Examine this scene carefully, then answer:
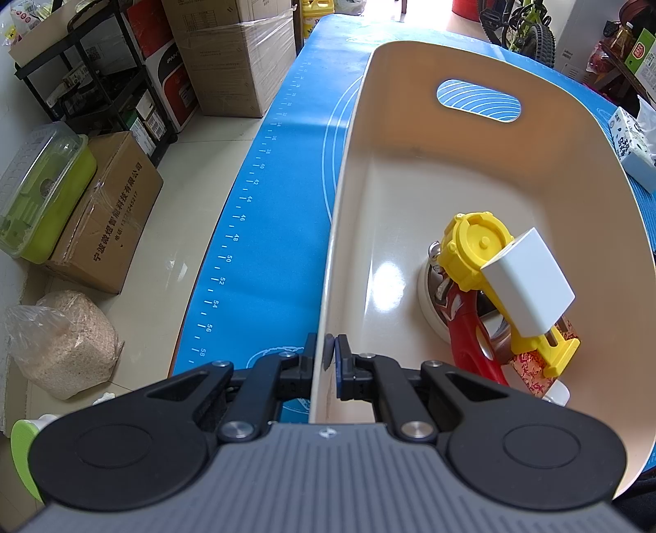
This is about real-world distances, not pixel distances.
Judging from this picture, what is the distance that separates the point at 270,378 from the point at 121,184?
0.821 metres

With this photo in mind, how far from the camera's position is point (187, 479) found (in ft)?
0.133

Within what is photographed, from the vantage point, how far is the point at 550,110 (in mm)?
192

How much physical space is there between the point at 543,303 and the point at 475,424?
0.102 metres

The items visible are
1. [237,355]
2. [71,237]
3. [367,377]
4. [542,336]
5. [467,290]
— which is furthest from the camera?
[71,237]

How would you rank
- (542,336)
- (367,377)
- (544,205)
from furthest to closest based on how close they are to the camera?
(544,205) → (542,336) → (367,377)

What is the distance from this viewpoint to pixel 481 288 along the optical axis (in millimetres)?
161

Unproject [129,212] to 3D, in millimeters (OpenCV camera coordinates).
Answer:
(-558, -150, 702)

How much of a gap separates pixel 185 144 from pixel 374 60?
960 millimetres

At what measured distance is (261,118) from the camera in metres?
0.958

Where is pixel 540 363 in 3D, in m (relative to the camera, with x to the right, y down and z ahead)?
(0.123, 0.057, 0.141)

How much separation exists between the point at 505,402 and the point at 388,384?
0.106 feet

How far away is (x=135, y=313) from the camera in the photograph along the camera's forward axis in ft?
2.245

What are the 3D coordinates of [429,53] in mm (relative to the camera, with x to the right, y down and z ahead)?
(77, -168, 188)

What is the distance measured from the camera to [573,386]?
0.544ft

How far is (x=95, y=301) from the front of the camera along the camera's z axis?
0.689m

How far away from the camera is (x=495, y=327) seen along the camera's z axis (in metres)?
0.172

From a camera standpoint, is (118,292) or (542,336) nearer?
(542,336)

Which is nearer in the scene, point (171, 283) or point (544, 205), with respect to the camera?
point (544, 205)

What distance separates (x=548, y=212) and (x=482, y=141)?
0.097 metres

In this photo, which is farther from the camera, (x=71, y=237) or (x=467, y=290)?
(x=71, y=237)

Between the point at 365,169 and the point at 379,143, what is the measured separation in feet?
0.129

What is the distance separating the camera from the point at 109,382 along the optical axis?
0.613 m
